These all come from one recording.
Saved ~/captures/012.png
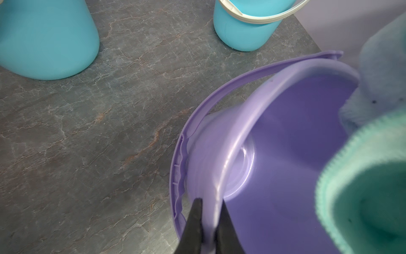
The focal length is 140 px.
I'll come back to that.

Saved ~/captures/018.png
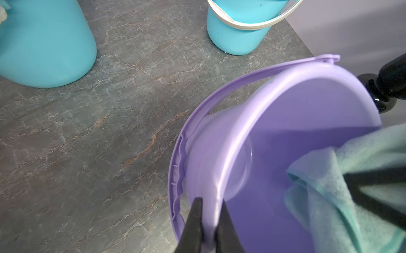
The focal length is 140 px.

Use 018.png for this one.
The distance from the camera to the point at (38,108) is 275 mm.
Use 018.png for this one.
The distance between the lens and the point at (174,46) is 394 mm.
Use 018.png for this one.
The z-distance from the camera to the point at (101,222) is 238 mm.
